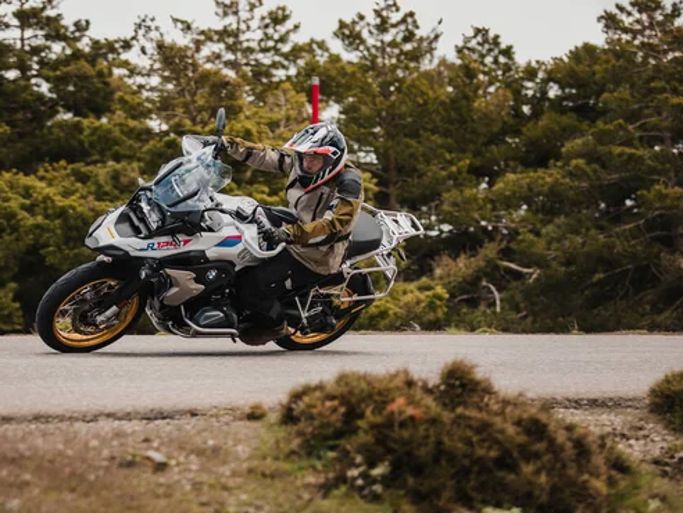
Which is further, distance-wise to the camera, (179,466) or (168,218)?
(168,218)

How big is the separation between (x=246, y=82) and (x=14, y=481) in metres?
42.8

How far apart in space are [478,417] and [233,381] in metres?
2.66

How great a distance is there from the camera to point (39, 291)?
1502 inches

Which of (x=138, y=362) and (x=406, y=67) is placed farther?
(x=406, y=67)

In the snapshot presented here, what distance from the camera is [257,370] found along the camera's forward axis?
940 centimetres

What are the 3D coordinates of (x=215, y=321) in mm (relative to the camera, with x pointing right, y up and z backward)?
(-1070, -556, -10405)

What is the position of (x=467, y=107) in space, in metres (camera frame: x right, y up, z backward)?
(4.97, 5.87, -48.50)

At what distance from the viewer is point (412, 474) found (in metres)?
6.03

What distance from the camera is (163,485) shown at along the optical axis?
5.71 meters

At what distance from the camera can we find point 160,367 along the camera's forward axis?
9.31 metres

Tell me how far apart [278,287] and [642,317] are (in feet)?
91.0

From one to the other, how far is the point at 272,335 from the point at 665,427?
3934 millimetres

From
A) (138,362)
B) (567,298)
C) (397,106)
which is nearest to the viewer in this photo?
(138,362)

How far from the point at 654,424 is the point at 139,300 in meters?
4.41

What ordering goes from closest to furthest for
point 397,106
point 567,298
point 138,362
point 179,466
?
point 179,466, point 138,362, point 567,298, point 397,106

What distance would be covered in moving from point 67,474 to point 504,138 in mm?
46463

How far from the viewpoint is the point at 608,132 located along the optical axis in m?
39.7

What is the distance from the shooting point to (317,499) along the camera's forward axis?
582cm

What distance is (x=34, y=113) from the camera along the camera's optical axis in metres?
46.0

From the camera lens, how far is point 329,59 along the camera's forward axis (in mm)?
51530

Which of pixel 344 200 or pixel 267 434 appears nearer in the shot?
pixel 267 434

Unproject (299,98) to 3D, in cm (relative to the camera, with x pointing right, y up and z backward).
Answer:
(-139, 519, -4014)
